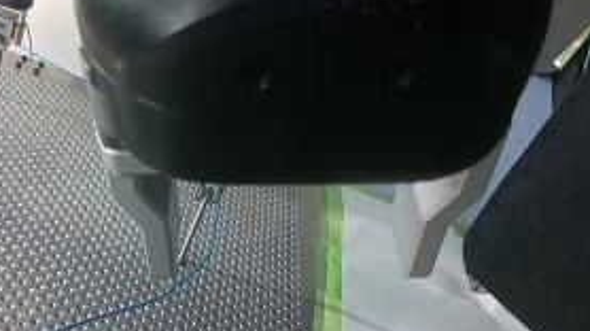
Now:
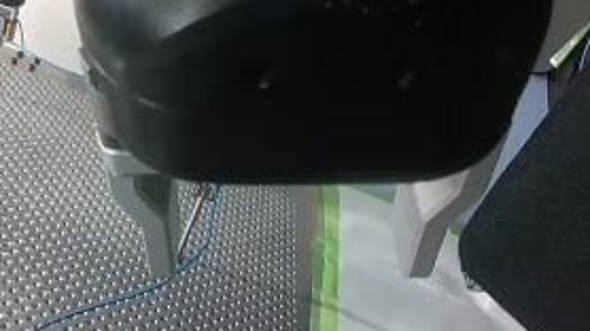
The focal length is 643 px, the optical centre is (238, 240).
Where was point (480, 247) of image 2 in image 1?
[484, 248]
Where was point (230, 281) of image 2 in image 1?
[233, 283]
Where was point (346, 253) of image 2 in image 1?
[350, 255]
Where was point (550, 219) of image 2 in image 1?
[554, 221]
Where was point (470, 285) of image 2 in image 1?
[474, 287]
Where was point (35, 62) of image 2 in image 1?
[39, 66]
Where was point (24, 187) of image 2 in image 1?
[28, 191]
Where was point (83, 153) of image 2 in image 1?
[87, 157]
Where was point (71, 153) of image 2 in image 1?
[75, 157]
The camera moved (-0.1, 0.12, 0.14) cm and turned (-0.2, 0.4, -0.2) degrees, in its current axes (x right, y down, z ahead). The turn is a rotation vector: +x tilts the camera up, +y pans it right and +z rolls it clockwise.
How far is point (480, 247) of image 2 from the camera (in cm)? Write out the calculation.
Match in image 1: (484, 248)
Lens distortion: small
With the camera's turn undone = (484, 248) rotated by (0.2, -0.4, 0.2) degrees = (479, 247)
Shift in x = 479 − 480 = -1 px, too small to triangulate
Estimated depth ≈ 114.0 cm
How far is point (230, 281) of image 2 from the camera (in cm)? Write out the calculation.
Match in image 1: (233, 283)
Lens distortion: small
With the camera's turn undone = (233, 283) rotated by (0.2, -0.4, 0.2) degrees = (228, 281)
Shift in x = 228 − 230 = -2 px, too small to triangulate
Estimated depth ≈ 86.8 cm
